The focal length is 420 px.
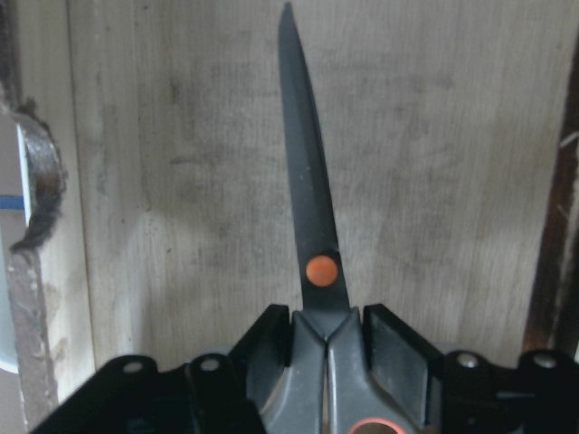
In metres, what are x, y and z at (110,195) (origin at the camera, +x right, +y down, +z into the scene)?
(-0.069, -0.007, 0.157)

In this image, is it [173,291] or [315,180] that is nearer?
[315,180]

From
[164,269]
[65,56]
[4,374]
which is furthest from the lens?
[4,374]

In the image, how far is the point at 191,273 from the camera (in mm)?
199

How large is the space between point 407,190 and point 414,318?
0.211 feet

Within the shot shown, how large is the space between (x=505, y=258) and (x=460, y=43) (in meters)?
0.101

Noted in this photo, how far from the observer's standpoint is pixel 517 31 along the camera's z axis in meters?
0.179

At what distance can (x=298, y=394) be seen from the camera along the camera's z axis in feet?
0.434

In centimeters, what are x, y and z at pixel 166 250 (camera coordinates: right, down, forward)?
(-6.0, 1.6, 19.6)

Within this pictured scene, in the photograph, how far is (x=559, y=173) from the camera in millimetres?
116

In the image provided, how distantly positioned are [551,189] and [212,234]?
0.444ft

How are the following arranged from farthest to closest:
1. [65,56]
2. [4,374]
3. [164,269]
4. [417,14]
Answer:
[4,374], [164,269], [417,14], [65,56]

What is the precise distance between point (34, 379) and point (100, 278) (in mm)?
39

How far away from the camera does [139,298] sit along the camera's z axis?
0.192m

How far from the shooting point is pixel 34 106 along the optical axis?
123mm

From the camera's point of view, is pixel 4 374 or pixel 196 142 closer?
pixel 196 142

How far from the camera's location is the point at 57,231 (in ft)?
0.451

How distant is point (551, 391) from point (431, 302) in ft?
0.366

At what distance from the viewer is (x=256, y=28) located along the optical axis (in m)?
0.176

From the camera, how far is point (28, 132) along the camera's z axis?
0.128 m

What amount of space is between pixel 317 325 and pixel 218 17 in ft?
0.423

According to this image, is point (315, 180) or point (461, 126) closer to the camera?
point (315, 180)

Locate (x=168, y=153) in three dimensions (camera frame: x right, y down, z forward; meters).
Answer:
(-0.056, -0.028, 0.187)
